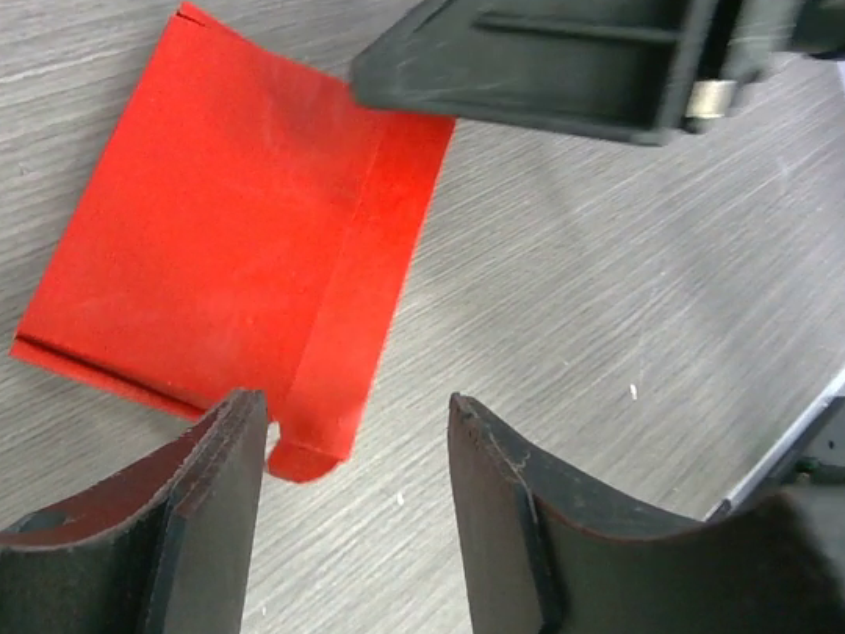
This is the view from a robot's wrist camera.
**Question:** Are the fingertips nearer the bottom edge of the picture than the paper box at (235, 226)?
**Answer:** yes

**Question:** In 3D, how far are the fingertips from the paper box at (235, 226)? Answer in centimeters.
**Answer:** 7.7

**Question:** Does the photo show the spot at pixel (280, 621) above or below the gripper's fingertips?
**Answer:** below

